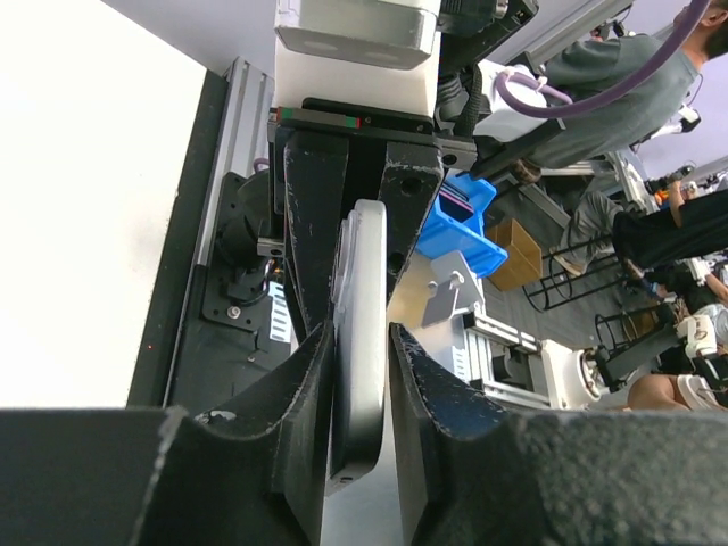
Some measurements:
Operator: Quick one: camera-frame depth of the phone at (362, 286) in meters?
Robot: 0.124 m or so.
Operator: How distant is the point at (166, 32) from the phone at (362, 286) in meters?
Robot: Approximately 0.644 m.
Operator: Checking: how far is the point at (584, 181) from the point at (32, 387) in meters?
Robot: It's about 3.437 m.
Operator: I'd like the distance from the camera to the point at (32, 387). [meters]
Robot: Depth: 0.352 m.
